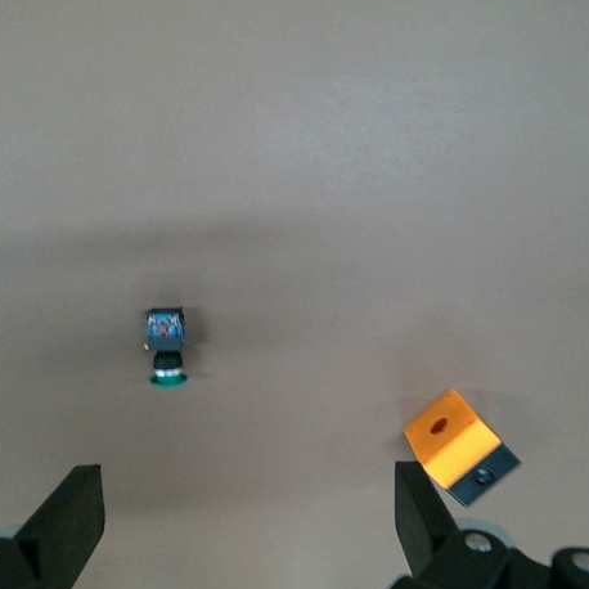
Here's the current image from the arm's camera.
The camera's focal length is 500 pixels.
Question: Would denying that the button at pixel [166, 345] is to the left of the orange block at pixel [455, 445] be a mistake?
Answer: yes

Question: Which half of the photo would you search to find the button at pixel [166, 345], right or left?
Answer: left

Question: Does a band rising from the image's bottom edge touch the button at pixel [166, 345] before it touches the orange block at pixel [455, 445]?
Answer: no

